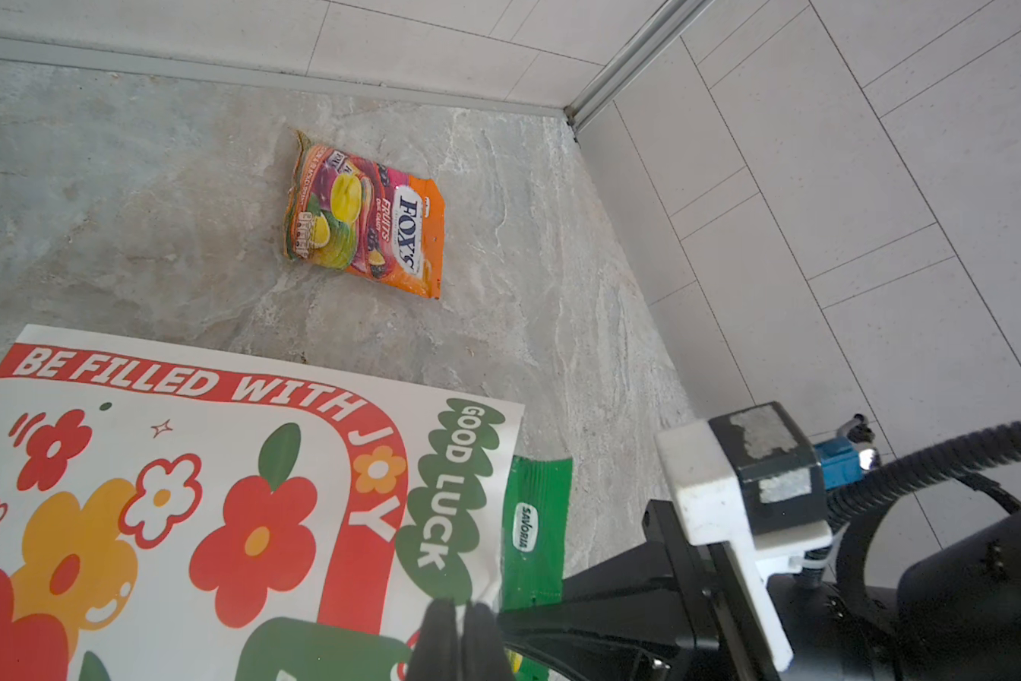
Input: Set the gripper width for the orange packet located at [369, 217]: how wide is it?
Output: 6.5 inches
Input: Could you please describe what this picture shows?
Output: A robot gripper reaches over a grey marbled surface holding a bag of Fox's fruit candy, a green Savoria packet and a white sheet printed with colourful flowers, with pale tiled panels around it.
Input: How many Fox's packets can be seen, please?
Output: Just one
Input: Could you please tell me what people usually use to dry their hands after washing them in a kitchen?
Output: A towel
